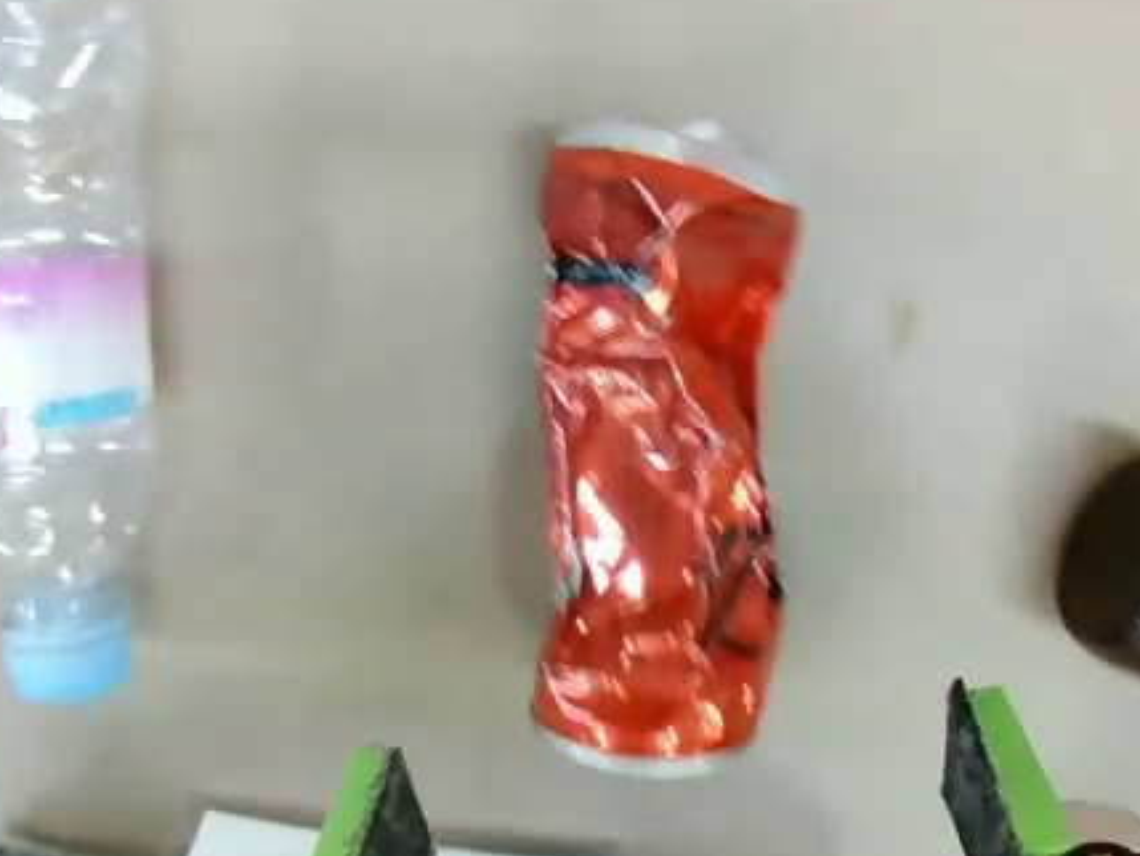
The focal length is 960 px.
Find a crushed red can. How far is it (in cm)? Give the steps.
Location: (663, 447)
Edges: (660, 766), (671, 129)
Span in pixels = sqrt((671 - 660)**2 + (766 - 129)**2) = 637 px
True span ~ 12.3 cm
Distance from the camera = focal length * true span / span in pixels = 960 * 12.3 / 637 = 18.5 cm
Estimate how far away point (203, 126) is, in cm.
19.8
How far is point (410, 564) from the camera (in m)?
0.224
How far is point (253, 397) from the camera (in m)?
0.212
